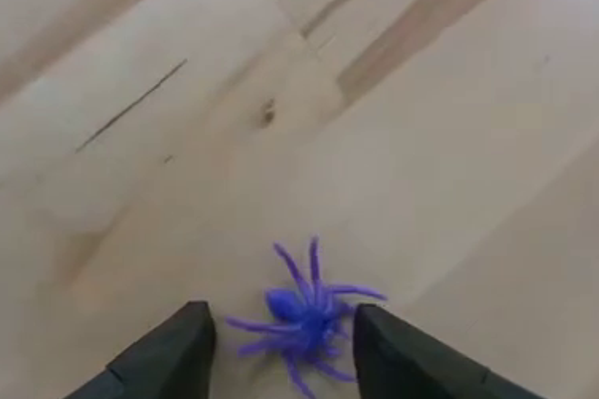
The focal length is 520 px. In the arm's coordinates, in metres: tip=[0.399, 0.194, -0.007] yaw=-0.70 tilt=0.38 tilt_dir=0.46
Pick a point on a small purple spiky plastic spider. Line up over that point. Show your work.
Small purple spiky plastic spider: pixel (301, 317)
Where the gripper would land: (287, 330)
Offset right in the picture ≈ 0.002 m
Offset up in the picture ≈ 0.003 m
Picture right, in the arm's axes = (cos(yaw), sin(yaw)) = (cos(-0.70), sin(-0.70)) = (0.765, -0.644)
Picture up, in the arm's axes = (-sin(yaw), cos(yaw)) = (0.644, 0.765)
Move = offset right × picture right + offset up × picture up = 0.002 × (0.765, -0.644) + 0.003 × (0.644, 0.765) = (0.003, 0.001) m
Target = tip + move = (0.399, 0.194) + (0.003, 0.001) = (0.402, 0.195) m
Length of the move = √(0.003² + 0.001²) = 0.003 m
Lined up to begin with (within 0.02 m)? 0.003 < 0.02, so yes
